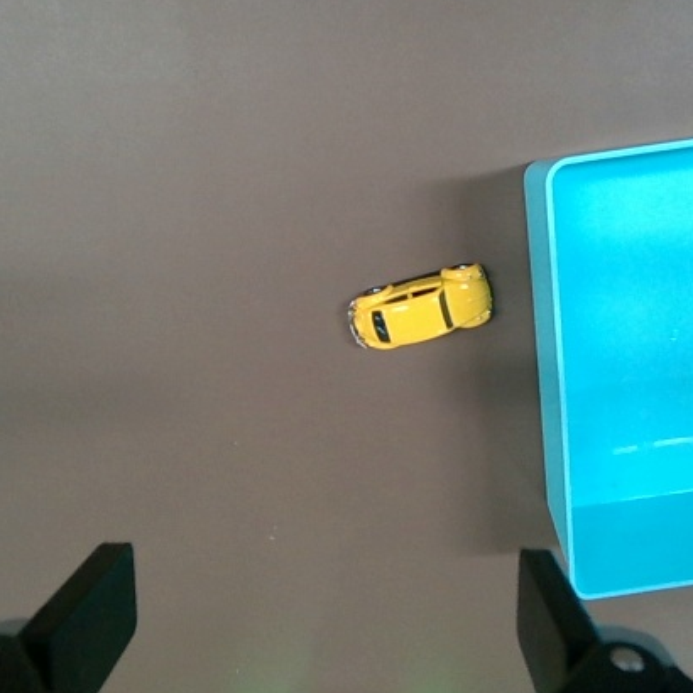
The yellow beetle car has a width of 0.047 m.
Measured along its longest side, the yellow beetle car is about 0.109 m.
